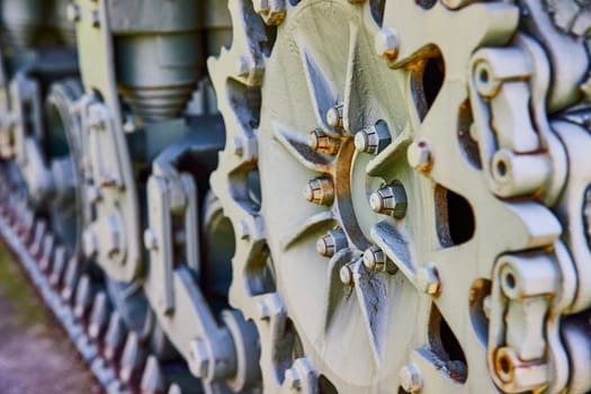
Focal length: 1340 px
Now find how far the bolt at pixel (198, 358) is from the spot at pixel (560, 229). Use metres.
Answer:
About 0.74 meters
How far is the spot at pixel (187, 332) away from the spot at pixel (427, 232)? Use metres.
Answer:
About 0.66 meters
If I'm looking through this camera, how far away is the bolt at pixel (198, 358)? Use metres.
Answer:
About 1.91 meters
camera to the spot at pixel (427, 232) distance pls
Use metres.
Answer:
About 1.45 meters
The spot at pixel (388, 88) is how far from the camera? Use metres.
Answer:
About 1.49 meters
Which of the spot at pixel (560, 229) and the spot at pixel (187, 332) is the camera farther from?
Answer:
The spot at pixel (187, 332)
